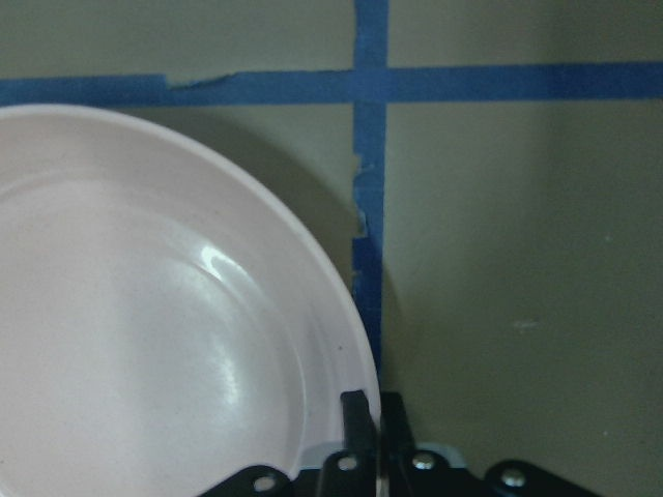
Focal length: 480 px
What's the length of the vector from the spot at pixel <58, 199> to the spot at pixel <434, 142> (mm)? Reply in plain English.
The estimated distance from the spot at pixel <434, 142> to the spot at pixel <58, 199> is 123 mm.
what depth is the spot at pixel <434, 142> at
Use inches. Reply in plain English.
Relative to the camera, the spot at pixel <434, 142> sits at a depth of 5.7 in.
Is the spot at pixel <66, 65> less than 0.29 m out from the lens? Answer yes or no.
yes
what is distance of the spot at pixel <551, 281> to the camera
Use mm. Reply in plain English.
From the lens, the spot at pixel <551, 281> is about 150 mm away.
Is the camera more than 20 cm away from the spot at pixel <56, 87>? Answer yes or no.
no
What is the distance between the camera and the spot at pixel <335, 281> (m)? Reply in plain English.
The estimated depth of the spot at pixel <335, 281> from the camera is 0.150 m.
